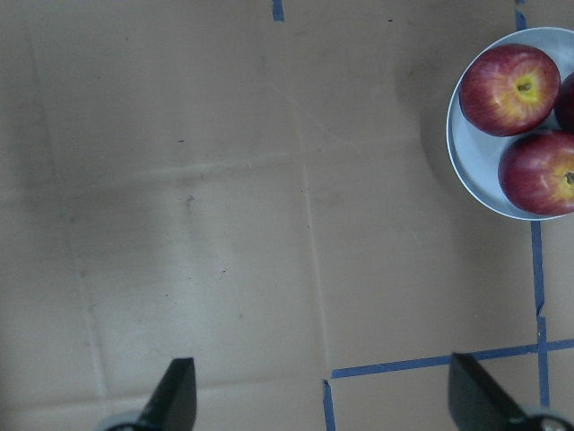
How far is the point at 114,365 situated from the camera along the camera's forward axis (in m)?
0.45

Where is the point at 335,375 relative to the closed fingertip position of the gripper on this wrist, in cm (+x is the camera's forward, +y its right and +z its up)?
(28.9, 3.6, -11.6)

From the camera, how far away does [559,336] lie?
0.44m

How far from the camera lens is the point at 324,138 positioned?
42.0 cm

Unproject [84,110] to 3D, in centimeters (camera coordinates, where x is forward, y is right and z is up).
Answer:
(41.7, -20.9, 10.2)

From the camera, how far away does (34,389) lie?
17.71 inches

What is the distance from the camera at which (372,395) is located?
451 mm

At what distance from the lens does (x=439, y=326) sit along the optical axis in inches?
17.41

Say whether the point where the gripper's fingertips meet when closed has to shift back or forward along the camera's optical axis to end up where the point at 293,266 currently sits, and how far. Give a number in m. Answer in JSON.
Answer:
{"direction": "forward", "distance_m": 0.275}

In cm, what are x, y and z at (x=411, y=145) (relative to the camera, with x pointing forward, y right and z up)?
(42.1, 12.1, 6.9)

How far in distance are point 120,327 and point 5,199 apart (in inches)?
6.97

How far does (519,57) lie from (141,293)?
0.42 meters

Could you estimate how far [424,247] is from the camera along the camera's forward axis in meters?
0.43

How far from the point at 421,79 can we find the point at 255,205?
8.23 inches

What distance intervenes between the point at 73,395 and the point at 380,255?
0.37 m

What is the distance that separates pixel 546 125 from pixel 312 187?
23.6cm

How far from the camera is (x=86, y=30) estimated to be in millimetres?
408

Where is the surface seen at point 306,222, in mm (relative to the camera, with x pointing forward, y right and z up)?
(430, 14, -10)

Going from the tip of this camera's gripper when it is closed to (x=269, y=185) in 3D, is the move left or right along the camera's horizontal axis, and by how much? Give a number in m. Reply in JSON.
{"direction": "left", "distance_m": 0.034}

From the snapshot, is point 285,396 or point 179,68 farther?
point 285,396

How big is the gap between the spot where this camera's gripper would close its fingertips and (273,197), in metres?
0.28

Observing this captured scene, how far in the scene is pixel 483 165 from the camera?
0.41m

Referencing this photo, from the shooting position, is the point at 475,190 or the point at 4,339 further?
the point at 4,339

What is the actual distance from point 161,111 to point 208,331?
23.4 centimetres
